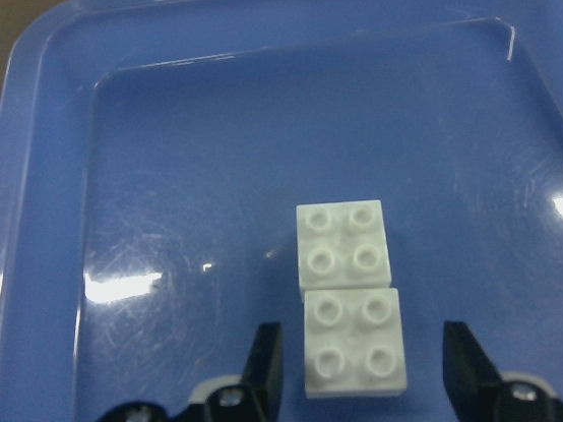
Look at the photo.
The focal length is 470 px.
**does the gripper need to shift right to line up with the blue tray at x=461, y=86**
Yes.

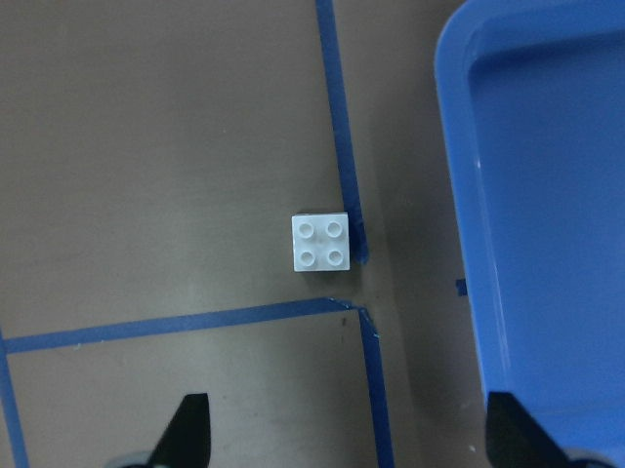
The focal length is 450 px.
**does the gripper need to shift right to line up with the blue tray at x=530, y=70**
Yes.

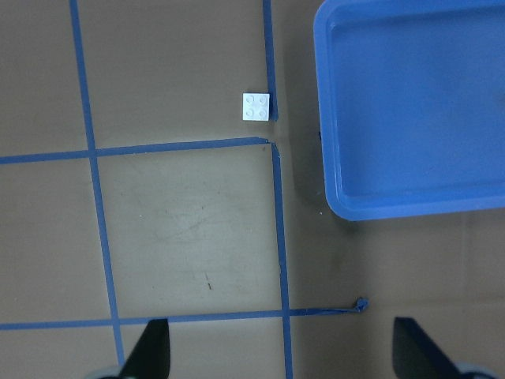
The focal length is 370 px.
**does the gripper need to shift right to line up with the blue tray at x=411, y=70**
Yes.

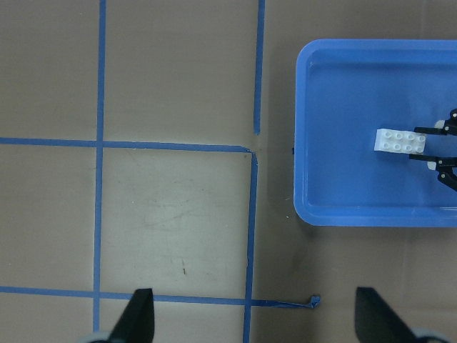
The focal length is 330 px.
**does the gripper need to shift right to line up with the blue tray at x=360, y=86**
Yes.

